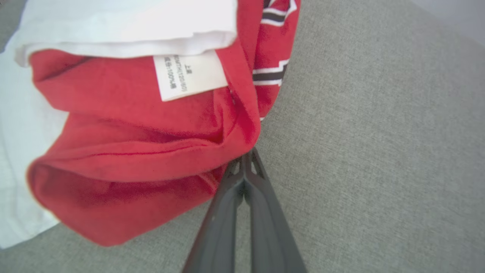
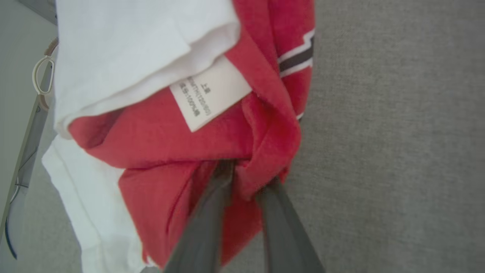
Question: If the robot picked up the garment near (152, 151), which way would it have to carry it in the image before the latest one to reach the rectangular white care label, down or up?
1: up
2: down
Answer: 1

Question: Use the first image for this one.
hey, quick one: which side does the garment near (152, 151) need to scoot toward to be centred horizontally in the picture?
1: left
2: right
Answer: 2

